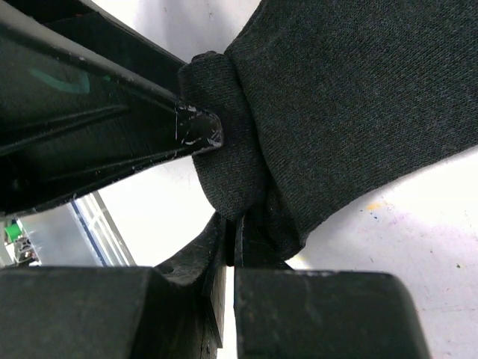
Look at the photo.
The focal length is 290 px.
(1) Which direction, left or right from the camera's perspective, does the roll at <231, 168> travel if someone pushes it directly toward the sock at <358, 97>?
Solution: right
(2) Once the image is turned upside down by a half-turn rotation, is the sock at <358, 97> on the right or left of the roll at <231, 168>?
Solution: left
